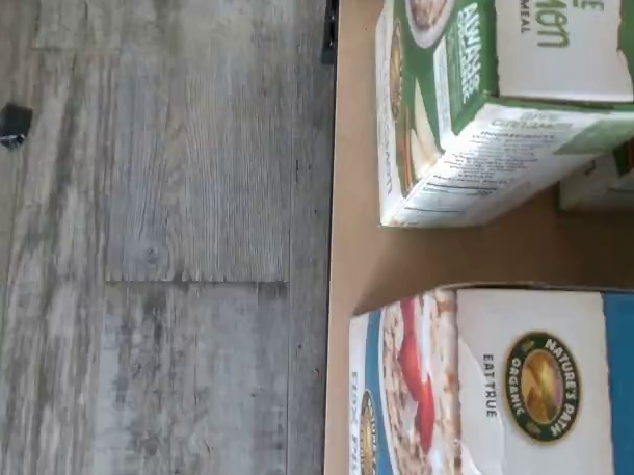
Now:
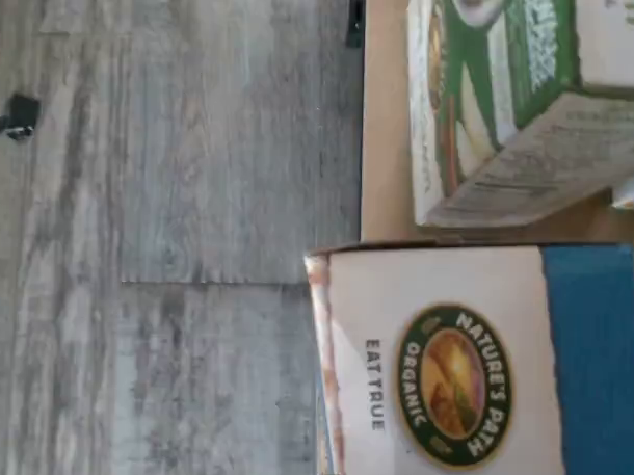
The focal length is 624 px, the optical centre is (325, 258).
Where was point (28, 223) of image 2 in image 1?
[18, 225]
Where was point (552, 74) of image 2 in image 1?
[476, 87]
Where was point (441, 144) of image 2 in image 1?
[399, 151]
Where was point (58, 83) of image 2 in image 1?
[50, 95]
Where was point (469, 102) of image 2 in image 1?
[420, 112]
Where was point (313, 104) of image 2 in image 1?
[290, 116]
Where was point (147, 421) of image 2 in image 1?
[128, 412]
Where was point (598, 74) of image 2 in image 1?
[511, 88]
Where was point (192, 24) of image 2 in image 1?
[177, 40]
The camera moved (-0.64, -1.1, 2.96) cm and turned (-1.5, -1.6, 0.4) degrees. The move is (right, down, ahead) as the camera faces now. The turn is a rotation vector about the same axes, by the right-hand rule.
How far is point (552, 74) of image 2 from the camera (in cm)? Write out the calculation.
In image 1: (476, 87)
Lens distortion: small
With the camera's turn undone = (476, 87) rotated by (1.5, 1.6, -0.4) degrees = (495, 67)
Parallax in x = 495 - 552 = -57 px
Pixels from centre = 495 - 325 = 170 px
Depth = (focal length × move right - pixels from centre × move ahead) / parallax = (624 × (-0.64) - 170 × 2.96) / (-57) = (-399.36 - 503.2) / (-57) = -902.56 / (-57) = 15.8 cm
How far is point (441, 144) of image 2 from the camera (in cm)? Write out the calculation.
In image 1: (399, 151)
Lens distortion: small
With the camera's turn undone = (399, 151) rotated by (1.5, 1.6, -0.4) degrees = (416, 133)
Parallax in x = 416 - 441 = -25 px
Pixels from centre = 416 - 325 = 91 px
Depth = (focal length × move right - pixels from centre × move ahead) / parallax = (624 × (-0.64) - 91 × 2.96) / (-25) = (-399.36 - 269.36) / (-25) = -668.72 / (-25) = 26.7 cm
